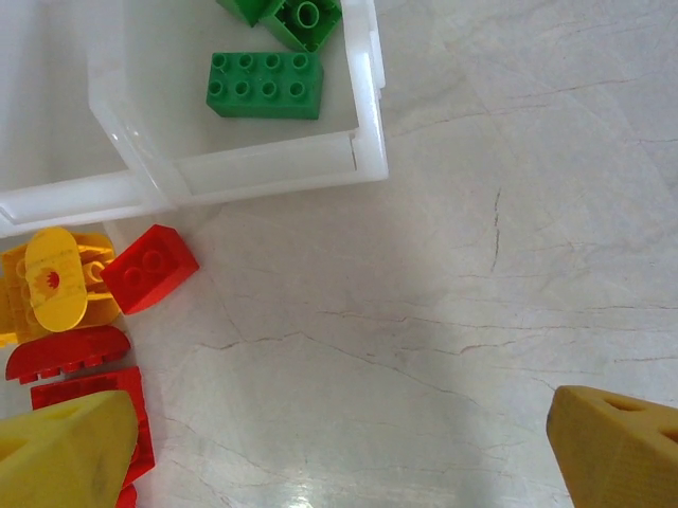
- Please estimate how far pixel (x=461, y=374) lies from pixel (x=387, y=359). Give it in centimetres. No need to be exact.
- approximately 4 centimetres
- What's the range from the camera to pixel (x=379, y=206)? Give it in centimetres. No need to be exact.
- approximately 24 centimetres
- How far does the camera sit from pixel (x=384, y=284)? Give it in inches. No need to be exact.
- approximately 9 inches
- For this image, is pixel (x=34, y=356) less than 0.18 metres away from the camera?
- no
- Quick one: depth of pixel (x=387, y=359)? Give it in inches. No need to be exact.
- approximately 9 inches
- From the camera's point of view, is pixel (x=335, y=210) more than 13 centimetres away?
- yes
